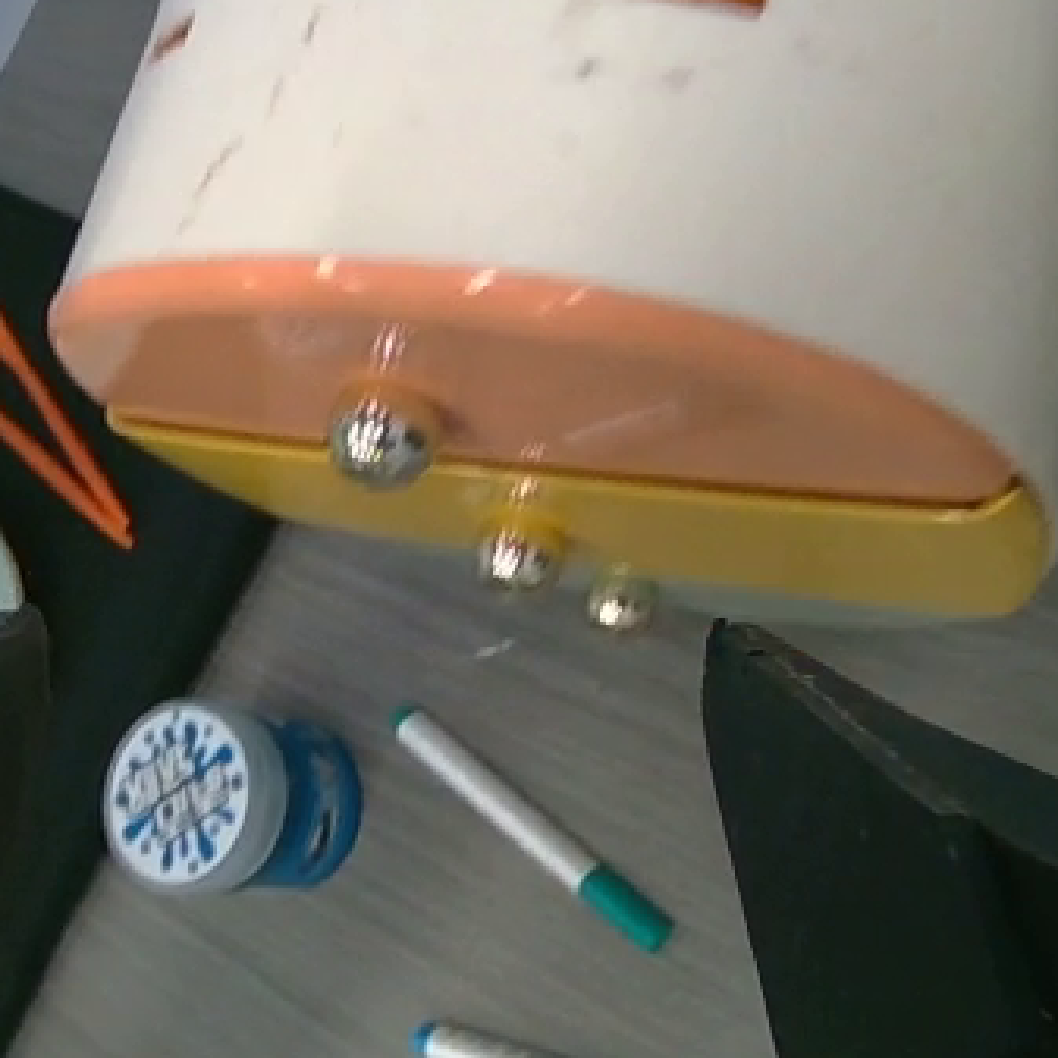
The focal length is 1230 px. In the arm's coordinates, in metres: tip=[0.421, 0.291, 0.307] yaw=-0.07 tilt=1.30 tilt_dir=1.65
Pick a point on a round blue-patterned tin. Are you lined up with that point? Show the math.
Round blue-patterned tin: pixel (227, 798)
Going straight down, the gripper lands at: (801, 860)
Offset right in the image: about -0.167 m
Offset up in the image: about 0.020 m
Image right, in the arm's axes = (cos(yaw), sin(yaw)) = (cos(-0.07), sin(-0.07)) = (0.998, -0.070)
Image up, in the arm's axes = (-sin(yaw), cos(yaw)) = (0.070, 0.998)
Move = offset right * image right + offset up * image up = -0.167 * (0.998, -0.070) + 0.020 * (0.070, 0.998) = (-0.165, 0.032) m
Goal = tip + move = (0.421, 0.291) + (-0.165, 0.032) = (0.256, 0.323) m
Distance to move = sqrt((-0.165)^2 + 0.032^2) = 0.168 m
Lined up (within 0.02 m)? 0.168 >= 0.02, so no
